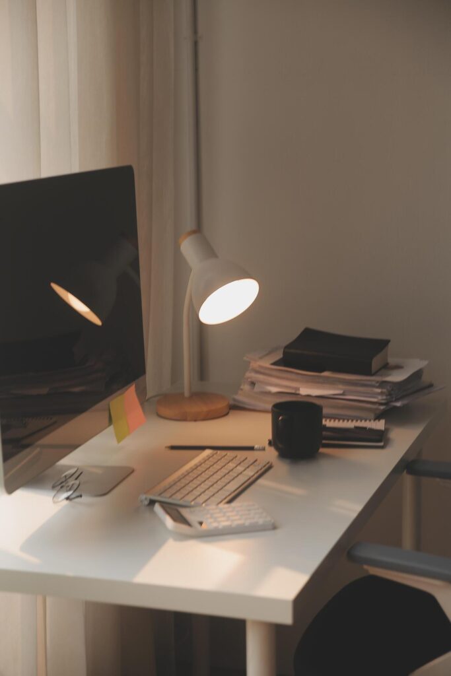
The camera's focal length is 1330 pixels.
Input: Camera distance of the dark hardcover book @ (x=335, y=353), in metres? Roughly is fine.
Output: 2.84 metres
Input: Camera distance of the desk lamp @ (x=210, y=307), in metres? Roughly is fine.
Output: 2.73 metres
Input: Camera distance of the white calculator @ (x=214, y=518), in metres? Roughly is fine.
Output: 2.18 metres
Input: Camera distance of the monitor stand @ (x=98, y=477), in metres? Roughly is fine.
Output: 2.40 metres
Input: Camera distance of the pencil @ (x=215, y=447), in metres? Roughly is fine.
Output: 2.59 metres
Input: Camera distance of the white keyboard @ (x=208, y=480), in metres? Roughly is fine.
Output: 2.36 metres
